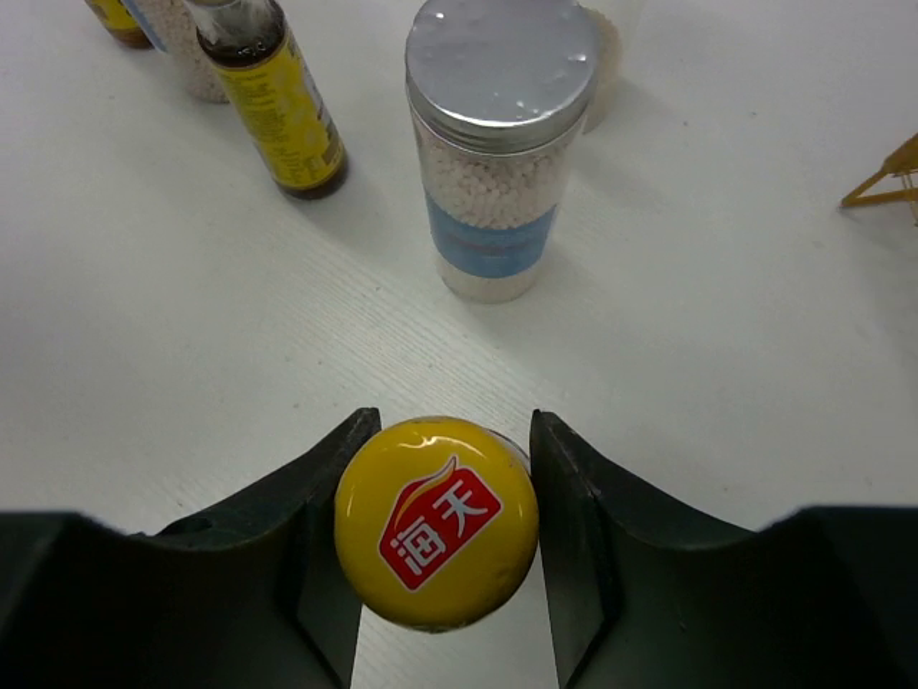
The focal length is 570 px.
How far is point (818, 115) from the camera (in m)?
0.317
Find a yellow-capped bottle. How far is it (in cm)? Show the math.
Pixel: (435, 498)
Edge pixels: (436, 418), (436, 630)
Apparent size = 630 - 418 = 212 px
Actual size ≈ 3.5 cm
Depth = focal length × actual size / apparent size = 570 × 3.5 / 212 = 9.4 cm
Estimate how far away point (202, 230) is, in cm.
31.5
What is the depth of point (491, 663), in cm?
25.1
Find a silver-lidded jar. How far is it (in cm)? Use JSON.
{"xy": [498, 71], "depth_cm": 15.9}
